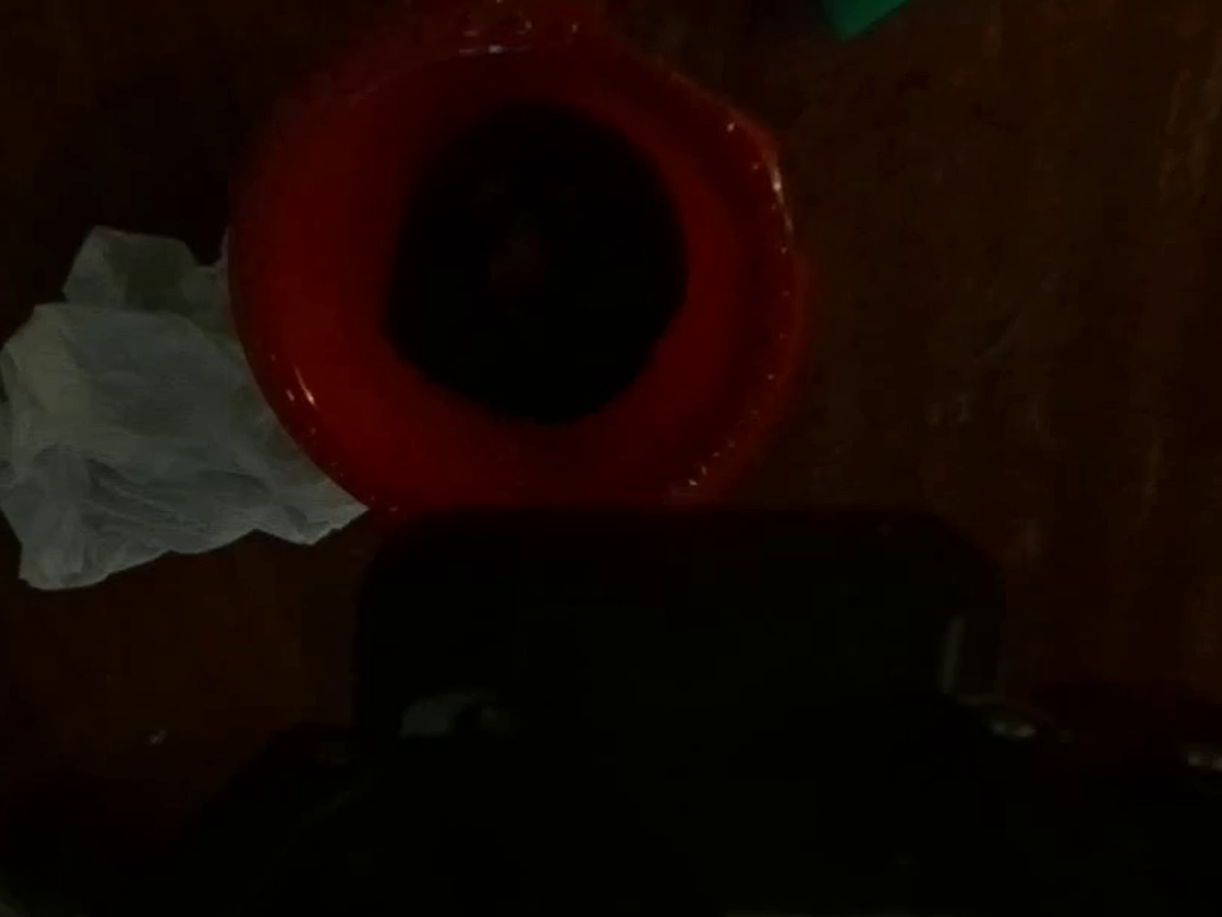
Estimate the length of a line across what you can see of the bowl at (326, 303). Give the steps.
True size ≈ 14.7 cm
Edge pixels: (227, 267), (795, 245)
Apparent size = √((795 - 227)² + (267 - 245)²) = 568 px
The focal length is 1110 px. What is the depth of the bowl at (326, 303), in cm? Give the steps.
Distance from the camera = focal length · true size / apparent size = 1110 · 14.7 / 568 = 28.7 cm
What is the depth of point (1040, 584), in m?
0.35
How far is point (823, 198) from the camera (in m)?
0.30
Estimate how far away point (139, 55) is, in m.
0.32
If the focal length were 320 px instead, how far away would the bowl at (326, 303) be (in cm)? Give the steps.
Distance from the camera = focal length · true size / apparent size = 320 · 14.7 / 568 = 8.3 cm
